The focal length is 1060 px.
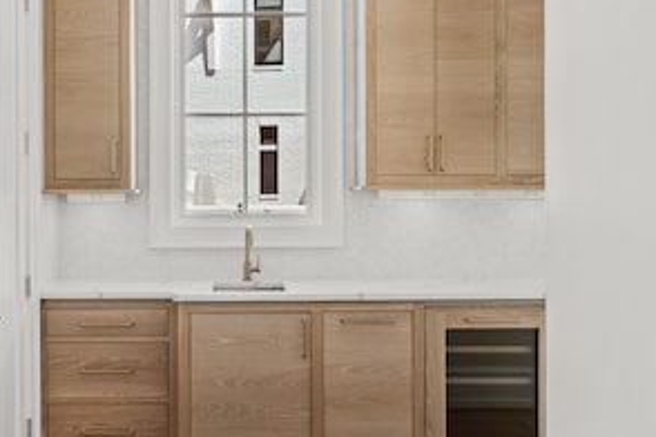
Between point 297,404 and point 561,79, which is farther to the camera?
point 297,404

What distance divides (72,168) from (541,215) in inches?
87.1

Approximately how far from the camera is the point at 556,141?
244 cm

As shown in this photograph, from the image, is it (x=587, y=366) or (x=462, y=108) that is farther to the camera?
(x=462, y=108)

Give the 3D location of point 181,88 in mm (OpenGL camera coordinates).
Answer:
(-682, 608, -4870)

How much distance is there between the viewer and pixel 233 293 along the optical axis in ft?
14.2

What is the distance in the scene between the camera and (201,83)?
491cm

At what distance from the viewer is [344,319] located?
14.3 feet

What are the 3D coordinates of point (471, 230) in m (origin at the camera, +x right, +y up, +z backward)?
(0.67, -0.06, -5.07)

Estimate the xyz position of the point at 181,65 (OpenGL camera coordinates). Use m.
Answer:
(-0.68, 0.71, -4.87)

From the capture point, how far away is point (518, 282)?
194 inches

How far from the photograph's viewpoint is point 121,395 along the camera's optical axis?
4.33 meters

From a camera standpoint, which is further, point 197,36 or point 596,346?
point 197,36

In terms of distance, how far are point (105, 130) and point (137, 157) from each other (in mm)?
387

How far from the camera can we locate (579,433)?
7.54 ft

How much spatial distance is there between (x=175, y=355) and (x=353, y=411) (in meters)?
0.77

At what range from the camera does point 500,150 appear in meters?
4.77

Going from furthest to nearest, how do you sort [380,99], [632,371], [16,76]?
[380,99] > [16,76] > [632,371]

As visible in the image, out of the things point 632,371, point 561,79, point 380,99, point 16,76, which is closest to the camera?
point 632,371

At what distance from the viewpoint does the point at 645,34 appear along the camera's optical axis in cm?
192

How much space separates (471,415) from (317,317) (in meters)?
0.76

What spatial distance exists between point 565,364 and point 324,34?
112 inches

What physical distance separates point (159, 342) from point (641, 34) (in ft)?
9.31
